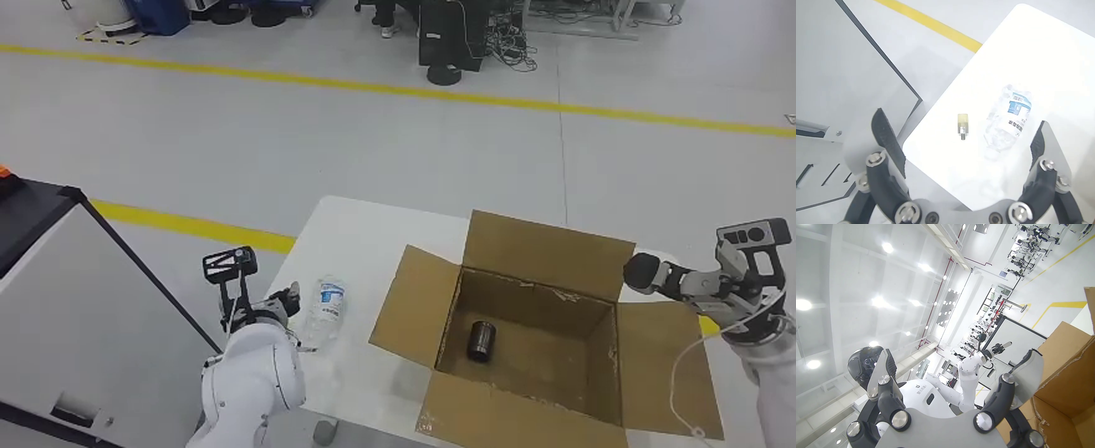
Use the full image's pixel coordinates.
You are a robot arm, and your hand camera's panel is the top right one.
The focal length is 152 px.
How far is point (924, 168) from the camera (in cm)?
34.1
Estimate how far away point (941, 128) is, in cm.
36.7
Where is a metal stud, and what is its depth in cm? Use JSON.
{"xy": [962, 126], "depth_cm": 34.5}
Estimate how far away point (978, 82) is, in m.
0.402
